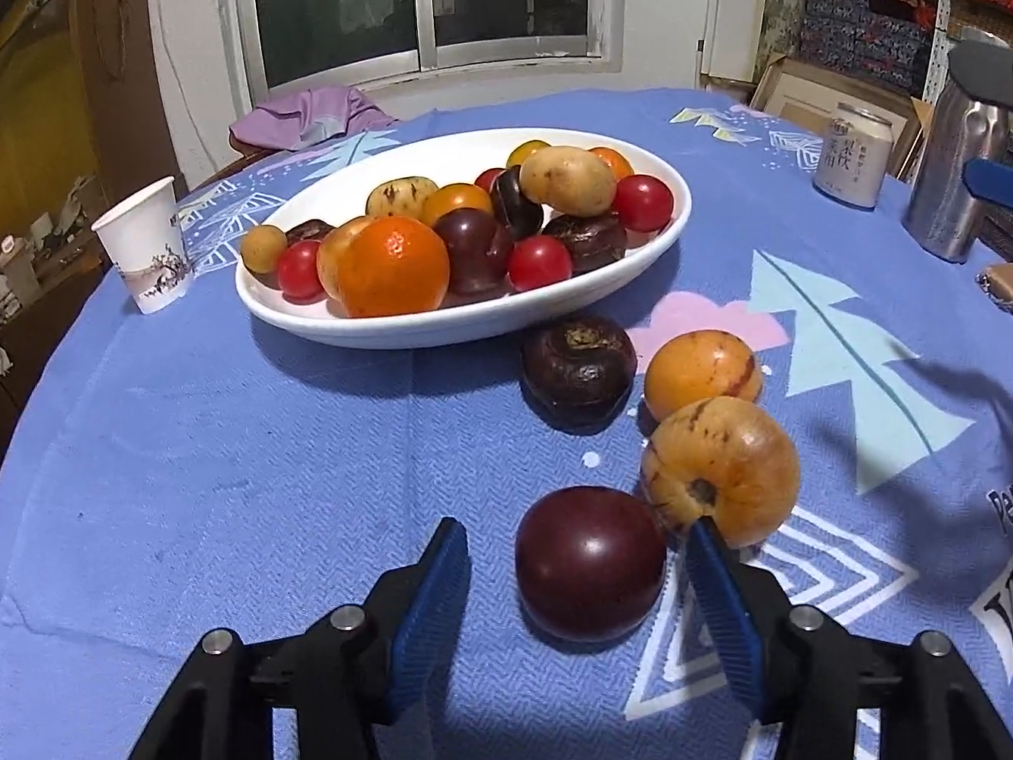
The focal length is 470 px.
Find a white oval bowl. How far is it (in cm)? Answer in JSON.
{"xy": [643, 259], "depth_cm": 17.6}
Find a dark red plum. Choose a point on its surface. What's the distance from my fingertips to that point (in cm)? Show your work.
Where the fingertips would meet: pixel (574, 533), depth ~ 13.1 cm
Dark red plum: pixel (590, 563), depth ~ 9.6 cm
Ahead = object depth - fingertip depth = 9.6 - 13.1 = -3.5 cm
Right of the fingertips ~ 0.4 cm
Down from the fingertips ~ -0.3 cm
Distance = sqrt(ahead**2 + right**2 + down**2) = sqrt((-3.5)**2 + 0.4**2 + (-0.3)**2) = 3.5 cm
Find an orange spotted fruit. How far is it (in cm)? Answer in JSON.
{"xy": [702, 374], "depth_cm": 13.5}
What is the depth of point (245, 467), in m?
0.15
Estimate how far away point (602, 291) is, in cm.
17.7
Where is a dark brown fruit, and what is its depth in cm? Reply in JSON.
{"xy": [579, 370], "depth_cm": 15.9}
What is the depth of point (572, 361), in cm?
16.0
